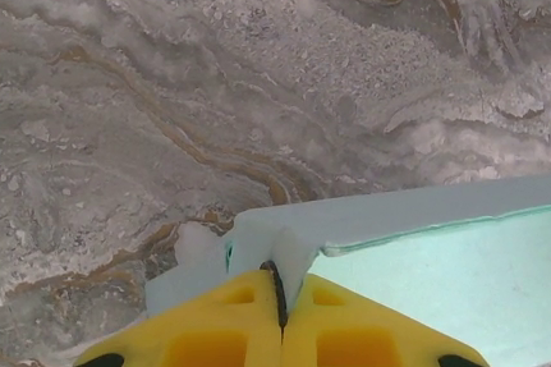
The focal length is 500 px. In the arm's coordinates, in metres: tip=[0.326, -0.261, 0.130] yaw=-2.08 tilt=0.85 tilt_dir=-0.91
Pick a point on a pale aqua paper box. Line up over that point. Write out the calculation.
Pale aqua paper box: pixel (538, 270)
Spot straight below the gripper: (165, 291)
Gap right in the picture ≈ 0.086 m
Gap up in the picture ≈ 0.007 m
Picture right, in the arm's axes = (cos(yaw), sin(yaw)) = (cos(-2.08), sin(-2.08)) = (-0.487, -0.873)
Picture up, in the arm's axes = (-sin(yaw), cos(yaw)) = (0.873, -0.487)
Move = gap right × picture right + gap up × picture up = 0.086 × (-0.487, -0.873) + 0.007 × (0.873, -0.487) = (-0.036, -0.078) m
Goal = tip + move = (0.326, -0.261) + (-0.036, -0.078) = (0.290, -0.339) m
Length of the move = √((-0.036)² + (-0.078)²) = 0.086 m
Already lined up (within 0.02 m)? 0.086 ≥ 0.02, so no
